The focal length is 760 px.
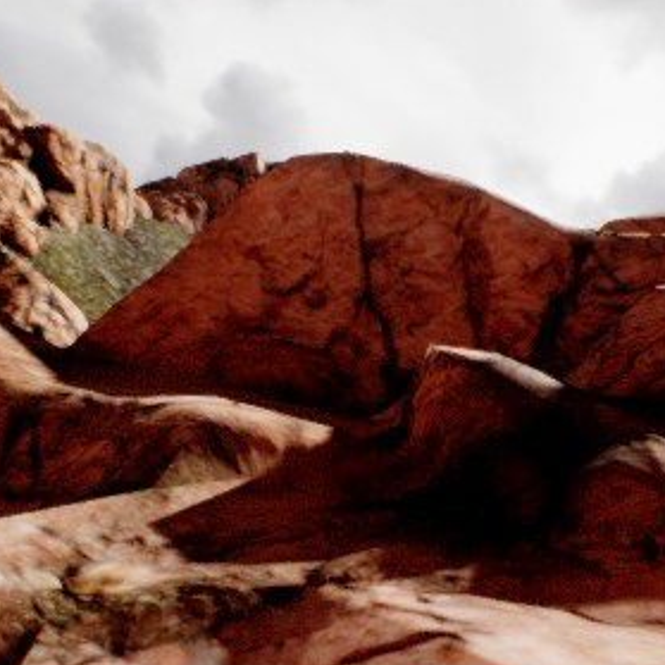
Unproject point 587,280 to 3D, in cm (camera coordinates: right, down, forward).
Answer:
(730, -140, 2179)

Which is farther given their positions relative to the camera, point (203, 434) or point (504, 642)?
point (203, 434)

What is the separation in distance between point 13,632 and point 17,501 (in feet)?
19.1

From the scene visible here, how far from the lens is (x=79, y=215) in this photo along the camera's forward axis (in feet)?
187

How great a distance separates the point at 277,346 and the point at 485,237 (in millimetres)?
7335

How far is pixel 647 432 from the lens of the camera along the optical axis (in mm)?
12336

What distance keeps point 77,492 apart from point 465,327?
13372 millimetres

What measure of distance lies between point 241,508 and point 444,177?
17.9 m

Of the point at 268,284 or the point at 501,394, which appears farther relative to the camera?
the point at 268,284

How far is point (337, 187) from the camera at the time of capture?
27721 mm

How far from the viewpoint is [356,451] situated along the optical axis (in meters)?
15.2

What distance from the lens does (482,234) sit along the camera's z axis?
78.2 ft

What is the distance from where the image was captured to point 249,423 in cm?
1427

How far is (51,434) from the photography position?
15.0m

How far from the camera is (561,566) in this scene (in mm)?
9535

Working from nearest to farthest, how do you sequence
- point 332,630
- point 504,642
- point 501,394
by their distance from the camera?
point 504,642 → point 332,630 → point 501,394

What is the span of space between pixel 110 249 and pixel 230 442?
4489 cm

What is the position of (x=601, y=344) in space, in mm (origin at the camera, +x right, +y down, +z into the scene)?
(6337, 347, 17716)

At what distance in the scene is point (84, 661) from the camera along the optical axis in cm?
789

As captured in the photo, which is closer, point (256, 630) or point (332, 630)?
point (332, 630)

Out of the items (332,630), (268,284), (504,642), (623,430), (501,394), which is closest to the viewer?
(504,642)

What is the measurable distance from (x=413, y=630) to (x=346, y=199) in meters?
21.3

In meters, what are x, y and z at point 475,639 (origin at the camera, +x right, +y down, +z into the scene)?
(1.37, 2.95, 6.93)
